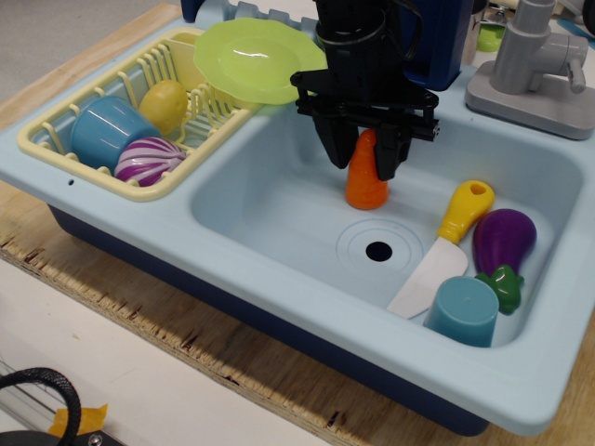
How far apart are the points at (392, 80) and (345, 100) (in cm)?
3.3
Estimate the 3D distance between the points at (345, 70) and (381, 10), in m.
0.038
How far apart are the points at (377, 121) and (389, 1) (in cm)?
7.7
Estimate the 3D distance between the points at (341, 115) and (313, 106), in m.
0.021
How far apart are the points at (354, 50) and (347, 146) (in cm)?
9.2
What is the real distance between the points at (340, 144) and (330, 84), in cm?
4.6
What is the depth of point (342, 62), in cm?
33.1
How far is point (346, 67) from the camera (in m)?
0.332
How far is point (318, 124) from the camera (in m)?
0.379
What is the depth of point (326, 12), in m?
0.310
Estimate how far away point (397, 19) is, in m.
0.339
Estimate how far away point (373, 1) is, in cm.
30.5
